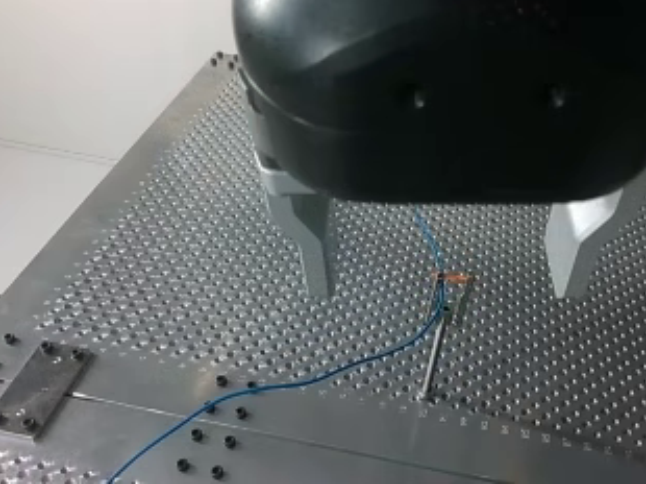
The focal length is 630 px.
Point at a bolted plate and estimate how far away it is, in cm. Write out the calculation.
Pixel: (38, 384)
Opposite edges: (7, 433), (70, 347)
Apparent size = √((70 − 7)² + (433 − 347)²) = 107 px
Real size ≈ 9.4 cm
Depth = focal length × real size / apparent size = 630 × 9.4 / 107 = 55.3 cm
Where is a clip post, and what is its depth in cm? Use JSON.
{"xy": [432, 366], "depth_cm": 60.2}
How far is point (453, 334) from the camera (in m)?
0.69
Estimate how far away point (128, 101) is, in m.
1.76
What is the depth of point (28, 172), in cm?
188.0
